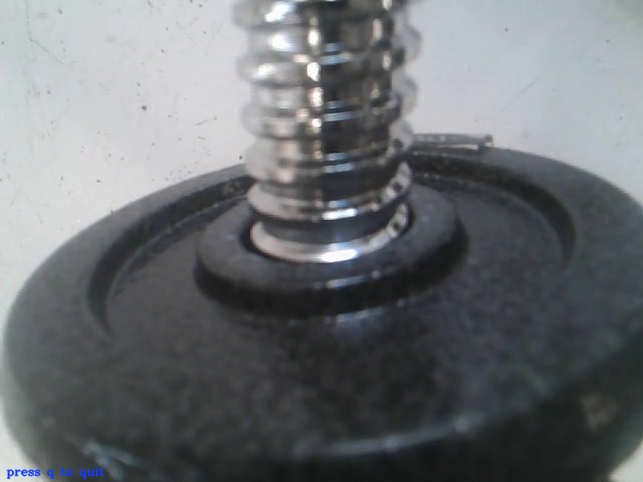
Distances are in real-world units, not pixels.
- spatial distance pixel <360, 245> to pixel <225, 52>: 2.8 in
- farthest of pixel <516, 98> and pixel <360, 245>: pixel <516, 98>
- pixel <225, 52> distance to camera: 5.1 in
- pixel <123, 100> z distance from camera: 5.1 in
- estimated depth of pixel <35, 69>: 5.0 in
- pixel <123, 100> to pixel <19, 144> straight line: 1.2 in
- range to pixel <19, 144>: 5.2 in
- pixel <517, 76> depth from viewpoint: 5.7 in
